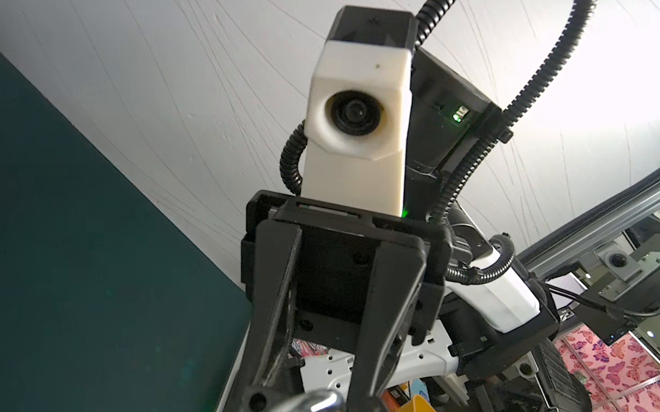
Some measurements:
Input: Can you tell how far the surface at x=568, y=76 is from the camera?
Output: 24 inches.
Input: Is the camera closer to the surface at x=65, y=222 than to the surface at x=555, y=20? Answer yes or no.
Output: Yes.
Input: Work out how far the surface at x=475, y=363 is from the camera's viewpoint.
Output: 17 inches.
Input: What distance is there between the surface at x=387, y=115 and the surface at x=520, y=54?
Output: 24 inches.
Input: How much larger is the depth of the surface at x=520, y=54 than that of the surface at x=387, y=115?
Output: 19 inches.
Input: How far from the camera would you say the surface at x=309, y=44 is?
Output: 24 inches.
